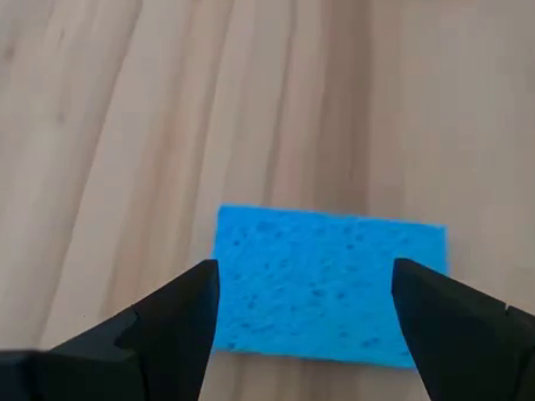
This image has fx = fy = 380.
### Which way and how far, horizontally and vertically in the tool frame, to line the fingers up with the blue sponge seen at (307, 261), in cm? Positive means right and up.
0.4, -2.0

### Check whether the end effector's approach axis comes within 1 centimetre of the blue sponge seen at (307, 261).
nope

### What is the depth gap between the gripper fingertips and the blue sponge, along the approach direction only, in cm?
5.0

